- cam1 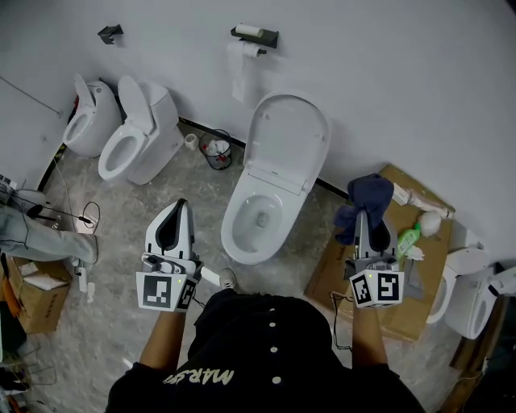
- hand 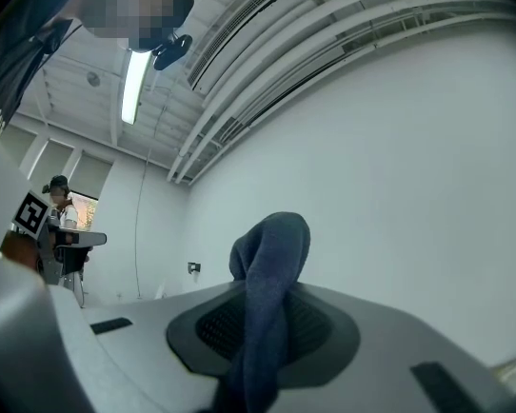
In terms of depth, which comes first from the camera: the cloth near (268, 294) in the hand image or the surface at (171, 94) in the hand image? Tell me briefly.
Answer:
The cloth near (268, 294) in the hand image is closer.
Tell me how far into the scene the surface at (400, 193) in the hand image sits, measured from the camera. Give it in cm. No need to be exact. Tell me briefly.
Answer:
Close to 42 cm.
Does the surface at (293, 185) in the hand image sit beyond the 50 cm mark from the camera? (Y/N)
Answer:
Y
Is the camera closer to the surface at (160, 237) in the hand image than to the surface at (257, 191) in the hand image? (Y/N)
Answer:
N
